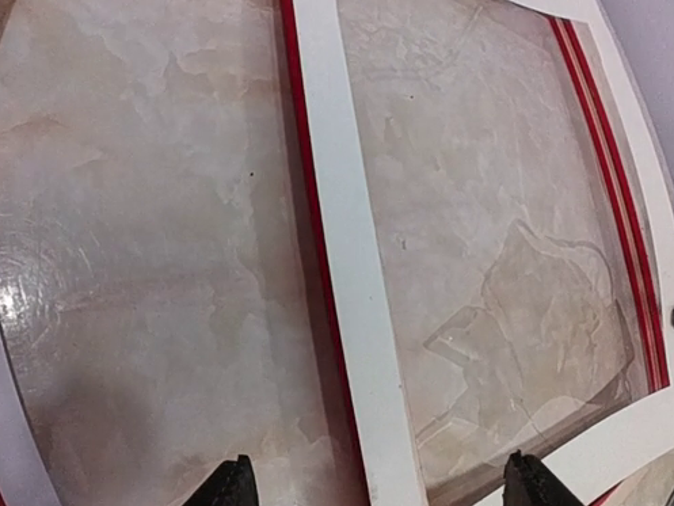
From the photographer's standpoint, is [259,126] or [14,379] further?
[259,126]

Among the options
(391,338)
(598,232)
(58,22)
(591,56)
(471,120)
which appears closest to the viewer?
(58,22)

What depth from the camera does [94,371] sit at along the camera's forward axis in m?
0.135

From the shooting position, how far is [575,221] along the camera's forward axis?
0.324m

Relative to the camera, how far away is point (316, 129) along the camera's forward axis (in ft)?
0.664

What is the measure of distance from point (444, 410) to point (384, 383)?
39 millimetres

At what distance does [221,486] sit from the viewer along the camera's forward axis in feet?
0.266

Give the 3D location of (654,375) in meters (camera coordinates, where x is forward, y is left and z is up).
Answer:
(0.345, -0.275, -0.109)

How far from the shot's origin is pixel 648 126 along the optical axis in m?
0.547

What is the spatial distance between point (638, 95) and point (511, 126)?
16.93 inches

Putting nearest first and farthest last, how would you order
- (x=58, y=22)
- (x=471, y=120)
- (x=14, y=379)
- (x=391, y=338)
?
(x=14, y=379)
(x=58, y=22)
(x=391, y=338)
(x=471, y=120)

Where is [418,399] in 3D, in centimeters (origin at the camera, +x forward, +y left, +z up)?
(20.3, -3.5, -6.5)

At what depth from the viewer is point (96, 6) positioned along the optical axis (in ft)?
0.518

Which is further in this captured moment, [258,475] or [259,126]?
[259,126]

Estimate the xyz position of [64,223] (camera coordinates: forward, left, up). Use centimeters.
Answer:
(13.9, 8.9, 0.9)

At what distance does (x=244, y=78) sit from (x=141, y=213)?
0.247 ft

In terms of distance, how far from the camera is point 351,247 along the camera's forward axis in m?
0.198

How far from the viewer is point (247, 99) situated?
7.48 inches

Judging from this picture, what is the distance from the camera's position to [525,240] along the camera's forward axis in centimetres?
27.9

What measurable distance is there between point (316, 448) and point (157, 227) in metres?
0.099

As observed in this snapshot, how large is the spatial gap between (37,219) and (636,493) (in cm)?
44.0

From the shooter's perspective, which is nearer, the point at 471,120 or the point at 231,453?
the point at 231,453

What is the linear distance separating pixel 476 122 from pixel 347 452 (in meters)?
0.205
